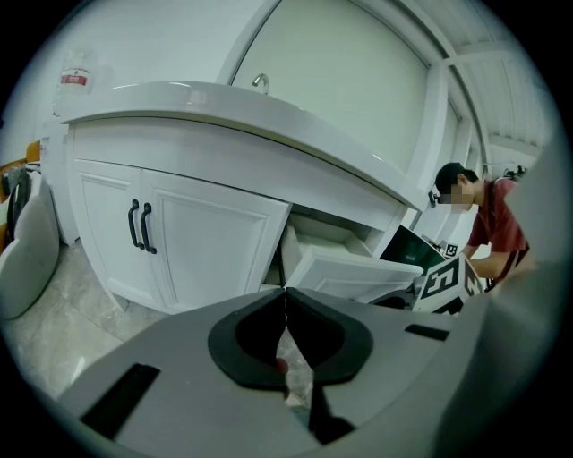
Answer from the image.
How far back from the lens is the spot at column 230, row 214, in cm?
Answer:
~24.9 centimetres
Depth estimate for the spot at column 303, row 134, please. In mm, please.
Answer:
~170 millimetres
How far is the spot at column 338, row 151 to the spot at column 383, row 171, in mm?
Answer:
~109 millimetres
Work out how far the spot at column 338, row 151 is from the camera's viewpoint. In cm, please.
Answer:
~18.9 centimetres
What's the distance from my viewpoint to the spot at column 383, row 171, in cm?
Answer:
~21.5 centimetres
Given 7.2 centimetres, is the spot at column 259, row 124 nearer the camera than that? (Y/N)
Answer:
N
